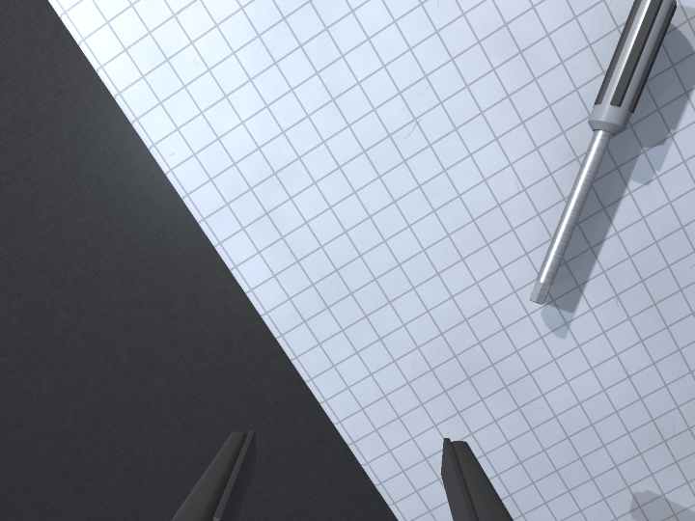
tool tip to the screwdriver at (609, 119) (cm) = 17
tool tip to the surface at (533, 372) (cm) = 14
tool tip to the surface at (541, 109) (cm) = 17
tool tip to the surface at (424, 48) (cm) = 17
